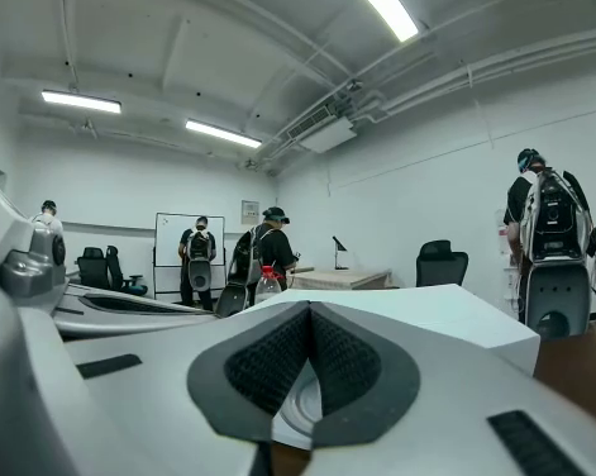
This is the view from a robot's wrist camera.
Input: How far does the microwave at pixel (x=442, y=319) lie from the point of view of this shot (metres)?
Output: 0.216 m
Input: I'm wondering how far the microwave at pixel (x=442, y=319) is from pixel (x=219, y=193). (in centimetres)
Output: 423.9 cm
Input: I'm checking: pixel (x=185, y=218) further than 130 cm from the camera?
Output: Yes
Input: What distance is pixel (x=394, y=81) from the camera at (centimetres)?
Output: 186.0 cm
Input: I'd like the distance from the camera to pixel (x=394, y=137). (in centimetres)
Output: 227.7 cm
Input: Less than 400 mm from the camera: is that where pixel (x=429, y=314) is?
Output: Yes
